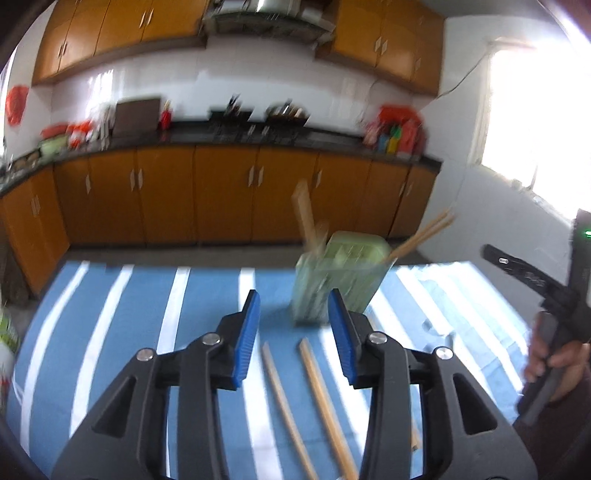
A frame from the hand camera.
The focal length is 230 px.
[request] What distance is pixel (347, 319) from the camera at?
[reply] It's roughly 0.090 meters from the lens.
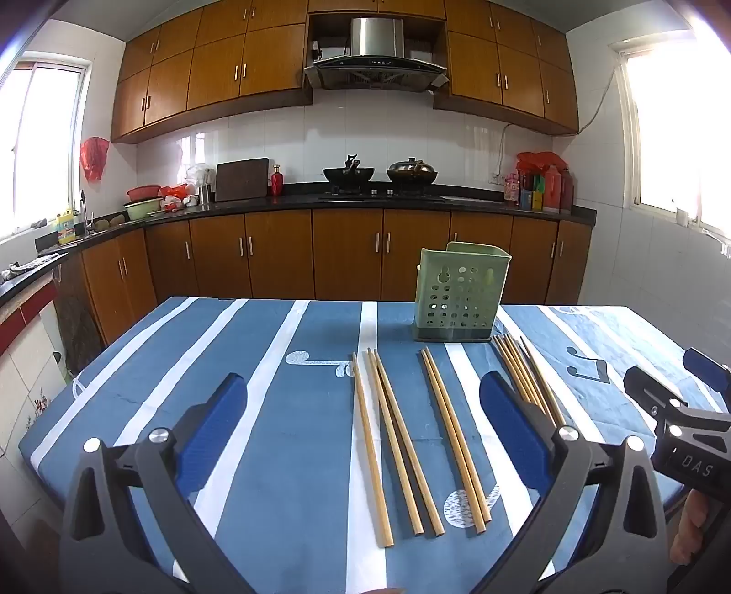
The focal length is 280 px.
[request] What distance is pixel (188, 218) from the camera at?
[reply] It's roughly 1.382 meters from the lens.
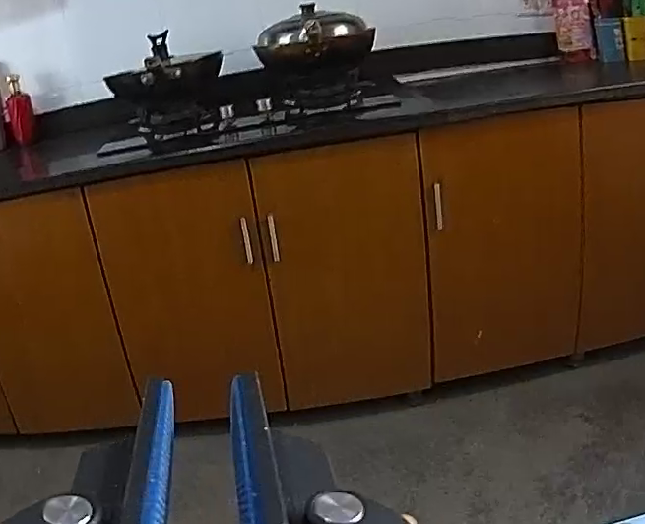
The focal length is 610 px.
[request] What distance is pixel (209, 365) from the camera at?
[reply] It's roughly 1.487 meters from the lens.
